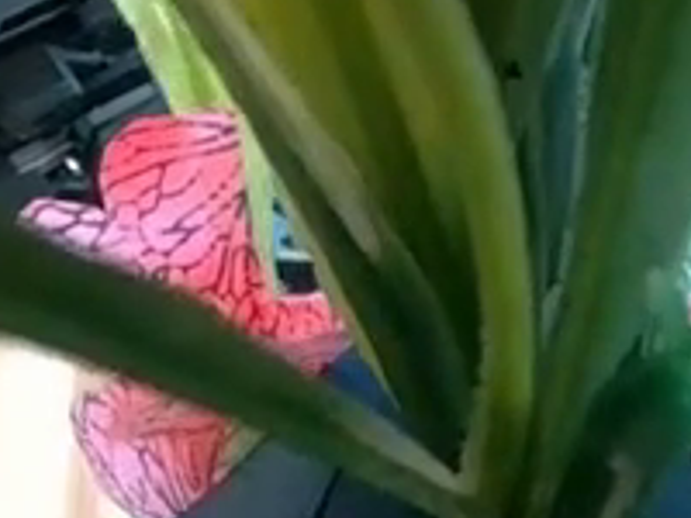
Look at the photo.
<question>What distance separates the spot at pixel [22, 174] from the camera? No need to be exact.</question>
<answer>29 centimeters</answer>
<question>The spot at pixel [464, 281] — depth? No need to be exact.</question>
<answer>8 centimeters</answer>
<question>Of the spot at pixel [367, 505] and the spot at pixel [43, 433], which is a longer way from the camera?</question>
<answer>The spot at pixel [43, 433]</answer>
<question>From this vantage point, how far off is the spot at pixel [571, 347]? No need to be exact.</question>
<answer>8 centimeters</answer>
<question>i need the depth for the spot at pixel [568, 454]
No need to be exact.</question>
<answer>8 centimeters</answer>
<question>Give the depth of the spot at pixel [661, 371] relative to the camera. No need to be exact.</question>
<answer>8 centimeters</answer>
